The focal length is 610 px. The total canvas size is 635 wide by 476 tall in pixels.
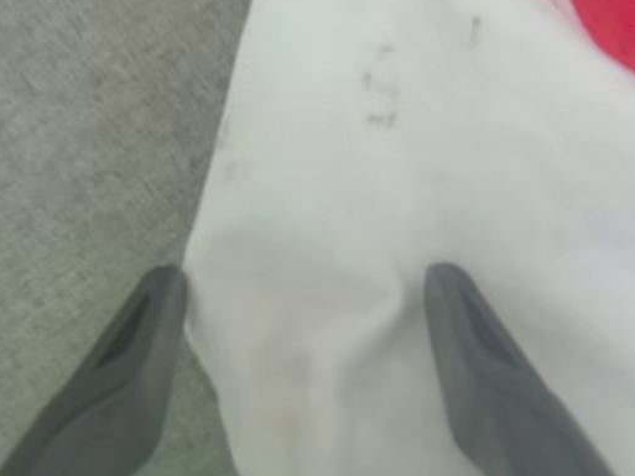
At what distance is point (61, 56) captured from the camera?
114 millimetres

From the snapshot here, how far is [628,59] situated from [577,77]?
0.012 m

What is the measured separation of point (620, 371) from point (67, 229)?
4.00 inches

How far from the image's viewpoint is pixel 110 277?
0.365 ft

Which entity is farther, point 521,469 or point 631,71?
point 631,71

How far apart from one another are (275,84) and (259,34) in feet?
0.034

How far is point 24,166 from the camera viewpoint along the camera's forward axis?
112mm

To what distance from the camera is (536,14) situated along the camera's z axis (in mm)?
103

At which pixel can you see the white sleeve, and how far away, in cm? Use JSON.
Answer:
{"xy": [469, 184], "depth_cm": 10.8}

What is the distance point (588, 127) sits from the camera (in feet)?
0.339

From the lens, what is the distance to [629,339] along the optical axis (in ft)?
0.335

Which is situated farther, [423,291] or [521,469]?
[423,291]

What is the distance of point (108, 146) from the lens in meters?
0.113

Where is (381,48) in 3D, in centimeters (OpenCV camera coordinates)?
(1.2, -3.5, 11.0)

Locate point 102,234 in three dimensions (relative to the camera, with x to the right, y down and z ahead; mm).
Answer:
(-40, -1, 112)

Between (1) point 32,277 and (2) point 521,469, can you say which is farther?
(1) point 32,277

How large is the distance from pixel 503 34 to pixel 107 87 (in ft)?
0.238

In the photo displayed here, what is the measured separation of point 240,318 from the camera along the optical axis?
0.108 m
